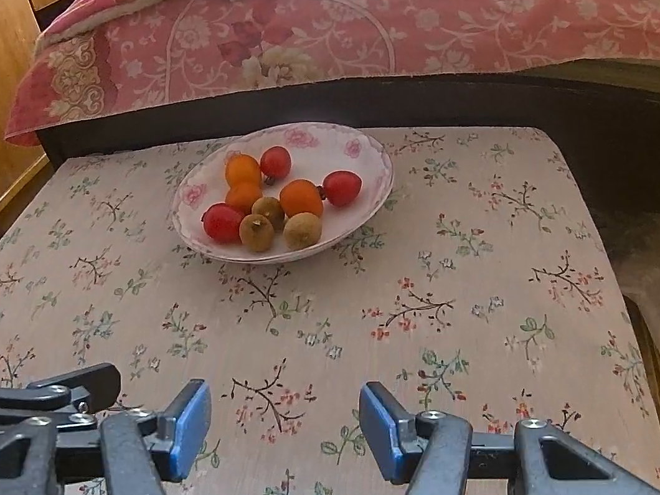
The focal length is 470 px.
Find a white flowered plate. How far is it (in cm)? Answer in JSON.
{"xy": [319, 147], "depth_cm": 41.6}
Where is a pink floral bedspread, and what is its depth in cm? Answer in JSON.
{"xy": [409, 18], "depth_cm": 37.3}
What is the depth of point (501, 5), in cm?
33.7
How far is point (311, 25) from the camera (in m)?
0.405
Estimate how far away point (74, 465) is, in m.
0.083
